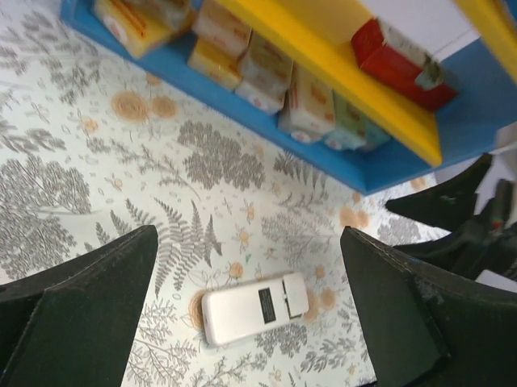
1. so is the floral table cover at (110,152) left of the tool tip or what
yep
2. After going 20 cm forward, am I still short of the floral table cover?
nope
